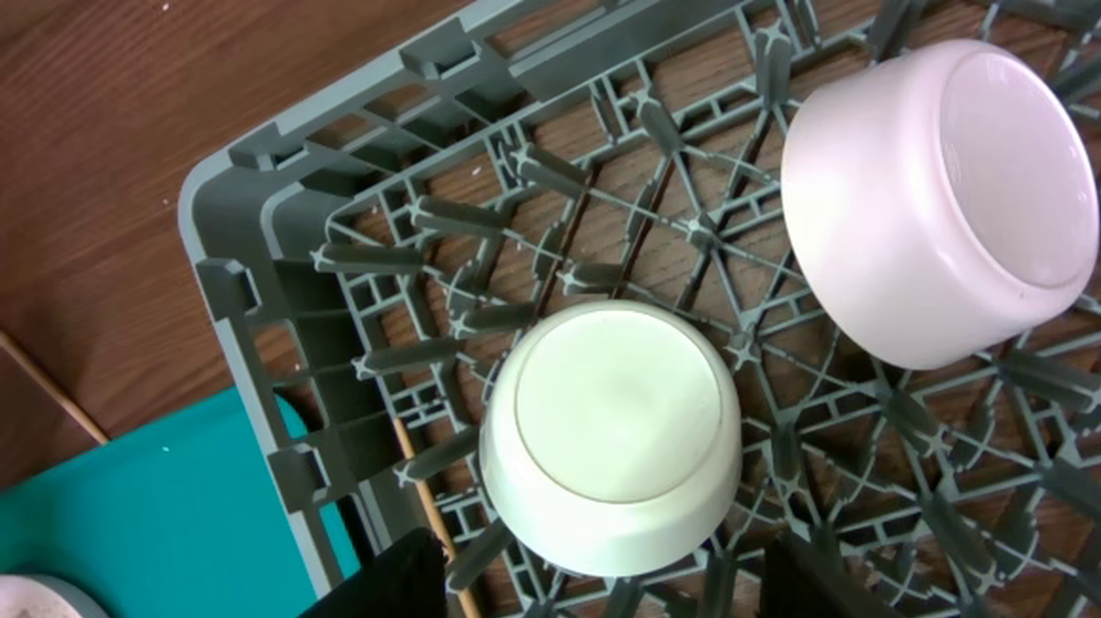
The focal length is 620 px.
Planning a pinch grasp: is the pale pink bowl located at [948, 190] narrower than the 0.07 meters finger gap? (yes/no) No
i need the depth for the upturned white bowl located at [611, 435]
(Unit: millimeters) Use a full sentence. In this image, the depth of the upturned white bowl located at [611, 435] is roughly 234 millimeters.
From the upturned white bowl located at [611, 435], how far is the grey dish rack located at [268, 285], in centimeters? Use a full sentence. The real-world distance between the upturned white bowl located at [611, 435] and the grey dish rack located at [268, 285] is approximately 20.0 centimeters.
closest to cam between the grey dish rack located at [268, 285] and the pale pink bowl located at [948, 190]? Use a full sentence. Checking the grey dish rack located at [268, 285] against the pale pink bowl located at [948, 190], the one with less depth is the pale pink bowl.
